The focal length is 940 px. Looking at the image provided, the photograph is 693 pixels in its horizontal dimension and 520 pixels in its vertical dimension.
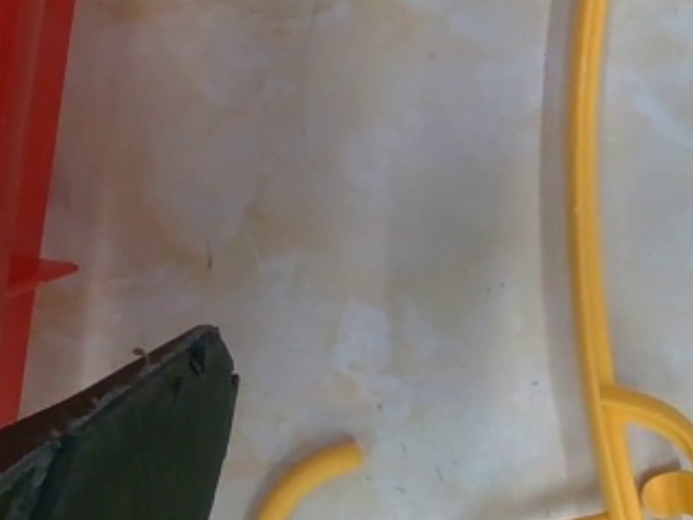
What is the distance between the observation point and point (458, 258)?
222 millimetres

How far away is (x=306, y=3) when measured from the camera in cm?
21.9

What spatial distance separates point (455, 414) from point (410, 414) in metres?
0.01

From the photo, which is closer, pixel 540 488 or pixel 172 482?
pixel 172 482

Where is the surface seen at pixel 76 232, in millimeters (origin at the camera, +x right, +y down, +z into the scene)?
(-61, -6, 228)

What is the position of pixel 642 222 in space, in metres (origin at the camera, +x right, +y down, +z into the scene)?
(0.072, -0.009, 0.218)

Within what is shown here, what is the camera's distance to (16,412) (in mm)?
221

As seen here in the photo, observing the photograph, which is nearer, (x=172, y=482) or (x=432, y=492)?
(x=172, y=482)

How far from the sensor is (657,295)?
22.0 centimetres

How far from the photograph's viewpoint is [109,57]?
0.22 m

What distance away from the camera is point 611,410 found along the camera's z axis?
0.21 meters

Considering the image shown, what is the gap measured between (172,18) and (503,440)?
126 millimetres

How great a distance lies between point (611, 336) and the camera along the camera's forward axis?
0.727ft

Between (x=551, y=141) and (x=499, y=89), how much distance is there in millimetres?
17

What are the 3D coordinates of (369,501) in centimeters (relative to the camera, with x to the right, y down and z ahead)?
(0.6, 5.8, 23.0)

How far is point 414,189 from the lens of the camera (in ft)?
0.73

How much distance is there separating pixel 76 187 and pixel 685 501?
163 mm

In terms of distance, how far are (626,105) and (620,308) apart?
4.9 centimetres

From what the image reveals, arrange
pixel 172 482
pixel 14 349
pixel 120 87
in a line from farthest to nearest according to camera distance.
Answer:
1. pixel 120 87
2. pixel 14 349
3. pixel 172 482

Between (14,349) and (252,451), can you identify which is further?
(252,451)

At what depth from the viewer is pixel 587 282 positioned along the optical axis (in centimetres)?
21.4

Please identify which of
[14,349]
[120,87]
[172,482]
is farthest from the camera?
[120,87]

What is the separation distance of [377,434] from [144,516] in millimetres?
114
